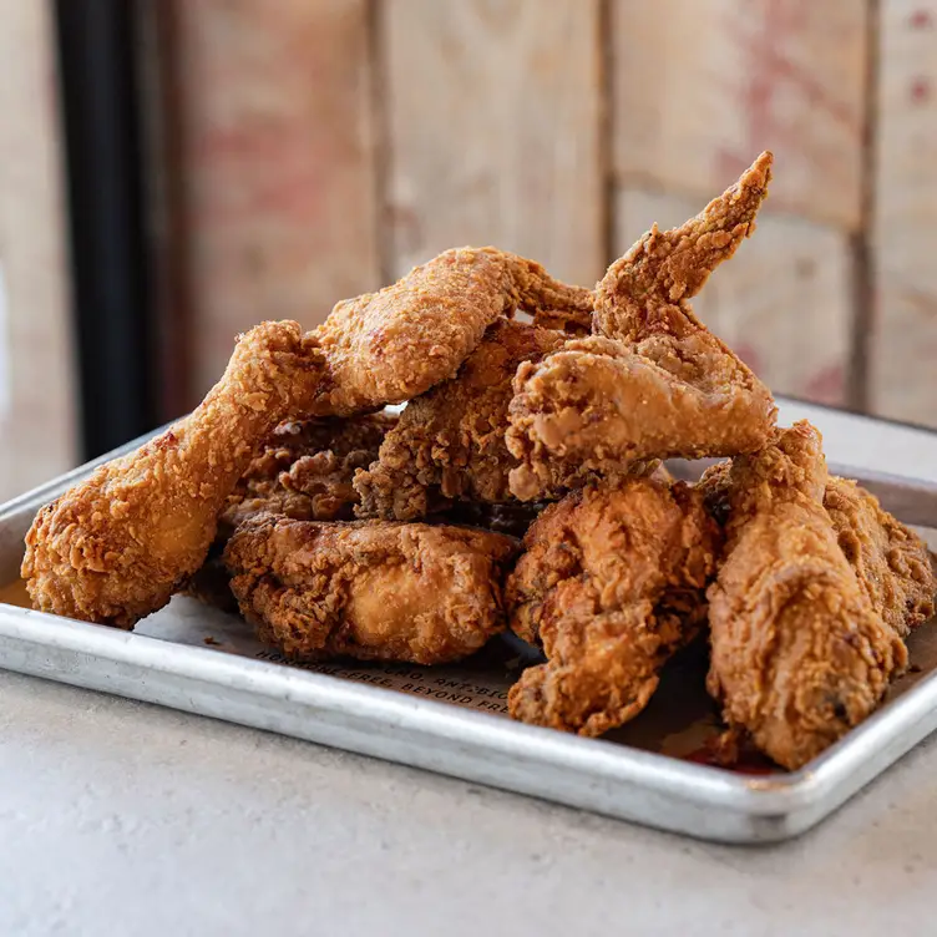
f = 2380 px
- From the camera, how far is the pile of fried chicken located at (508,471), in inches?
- Estimated at 34.3in.
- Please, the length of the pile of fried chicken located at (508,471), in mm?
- Around 310mm, longest side.
